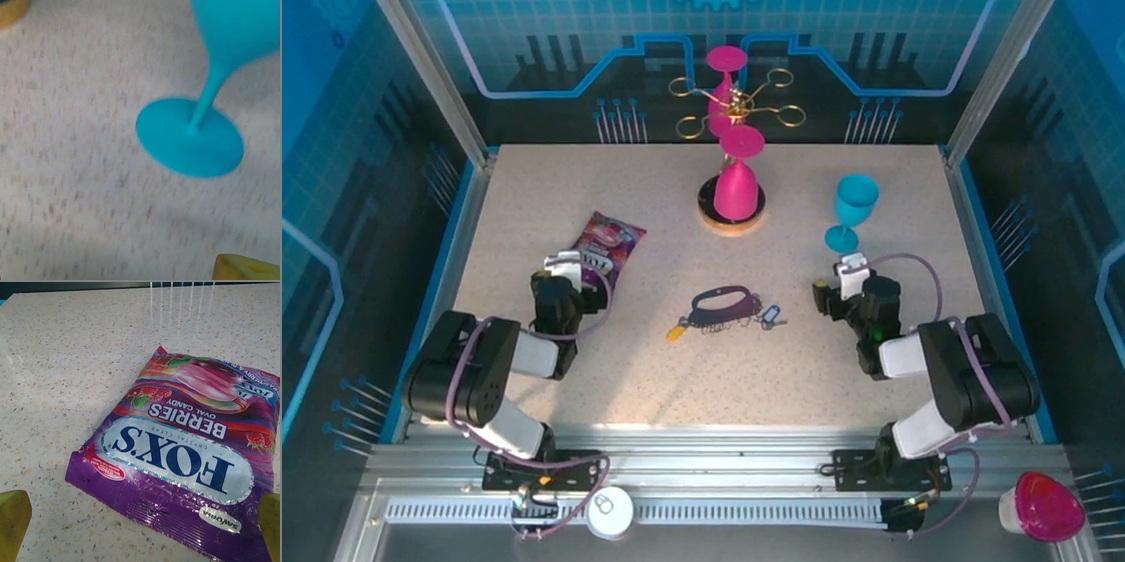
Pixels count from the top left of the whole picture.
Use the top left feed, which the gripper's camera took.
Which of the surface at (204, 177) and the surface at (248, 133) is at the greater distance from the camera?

the surface at (248, 133)

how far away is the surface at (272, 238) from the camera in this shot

17.2 cm

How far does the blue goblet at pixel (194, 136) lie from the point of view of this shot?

20.9 cm

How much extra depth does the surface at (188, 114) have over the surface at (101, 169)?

4.5 cm

